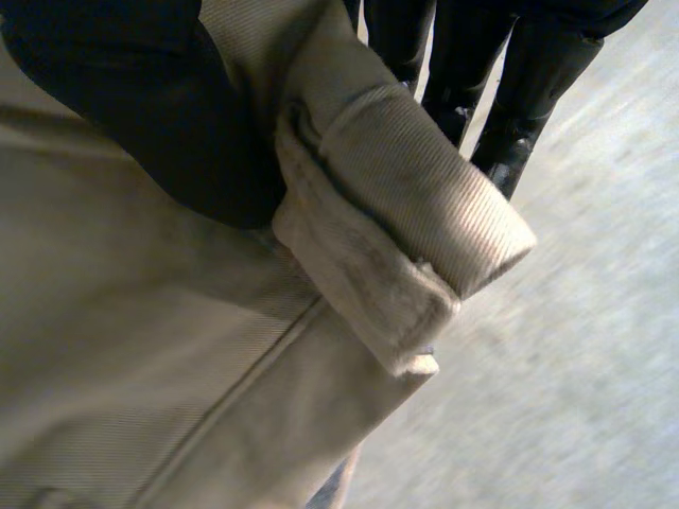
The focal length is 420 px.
Question: Tell me the distance from the viewpoint to point (x=558, y=432).
(a) 64.9cm
(b) 279.5cm
(c) 31.3cm
(d) 134.7cm
Answer: (a)

Question: Is the distance from the camera to point (x=659, y=487) smaller than the distance from the camera to point (x=642, y=99)?
(a) No
(b) Yes
Answer: (b)

Question: 93cm: is point (x=642, y=314) farther than that from the camera?
(a) Yes
(b) No
Answer: (b)

Question: How far away from the viewer does point (x=504, y=292) sit?
(a) 31.2cm
(b) 70.6cm
(c) 47.0cm
(d) 20.8cm
Answer: (b)

Question: the depth at point (x=637, y=318)?
(a) 66.8cm
(b) 39.2cm
Answer: (a)

Question: I'd like the distance from the camera to point (x=619, y=388).
(a) 65.0cm
(b) 34.4cm
Answer: (a)

